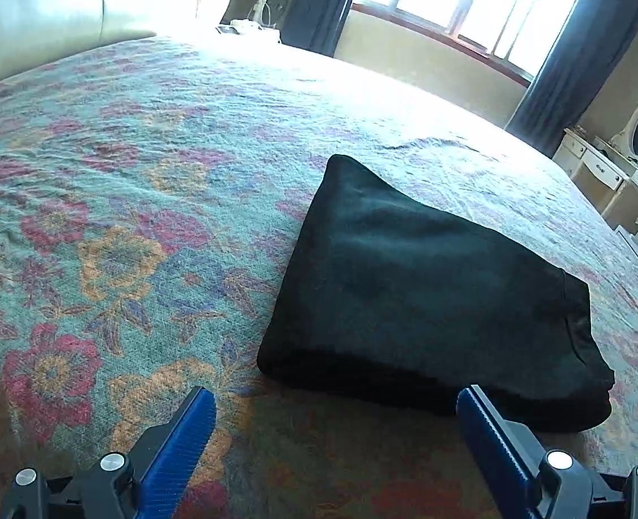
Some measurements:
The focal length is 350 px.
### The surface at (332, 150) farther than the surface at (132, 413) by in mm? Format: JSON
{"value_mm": 351}

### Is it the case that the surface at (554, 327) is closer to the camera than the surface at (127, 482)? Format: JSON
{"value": false}

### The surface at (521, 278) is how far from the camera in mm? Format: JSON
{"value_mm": 288}

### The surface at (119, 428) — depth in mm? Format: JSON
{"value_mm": 146}

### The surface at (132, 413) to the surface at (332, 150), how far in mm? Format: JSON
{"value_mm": 446}

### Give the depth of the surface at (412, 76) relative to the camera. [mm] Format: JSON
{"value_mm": 2777}

